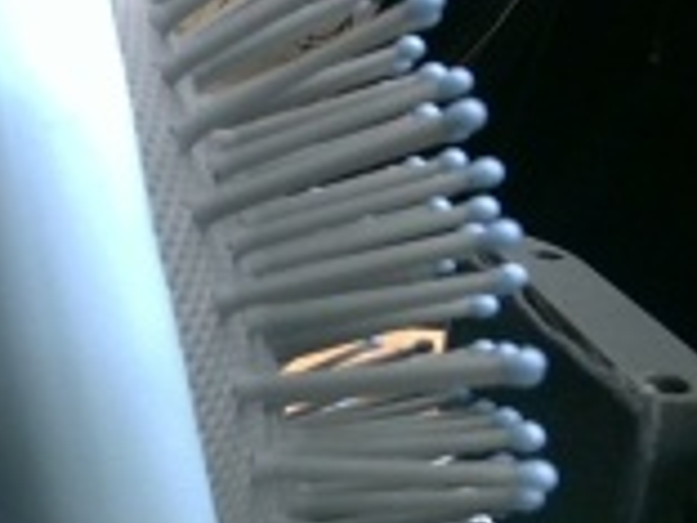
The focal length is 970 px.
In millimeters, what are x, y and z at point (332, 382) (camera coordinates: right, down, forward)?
(-2, 10, 83)

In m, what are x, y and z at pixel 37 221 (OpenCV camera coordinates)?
(-0.021, -0.003, 0.065)

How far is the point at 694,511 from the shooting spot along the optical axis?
86mm

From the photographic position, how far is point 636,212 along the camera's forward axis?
1.459m

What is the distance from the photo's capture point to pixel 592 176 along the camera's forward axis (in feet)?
4.976

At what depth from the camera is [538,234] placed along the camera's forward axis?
157.1cm

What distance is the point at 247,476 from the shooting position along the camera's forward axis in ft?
0.260

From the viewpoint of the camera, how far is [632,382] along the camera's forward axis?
85 millimetres

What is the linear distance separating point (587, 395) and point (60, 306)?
47 millimetres

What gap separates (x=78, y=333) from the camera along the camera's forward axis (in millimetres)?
64

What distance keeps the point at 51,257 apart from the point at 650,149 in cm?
146.1

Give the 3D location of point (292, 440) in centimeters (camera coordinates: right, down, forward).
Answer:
(-0.5, 1.5, 8.3)

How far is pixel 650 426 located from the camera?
0.274 feet

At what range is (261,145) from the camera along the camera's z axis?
0.287 ft
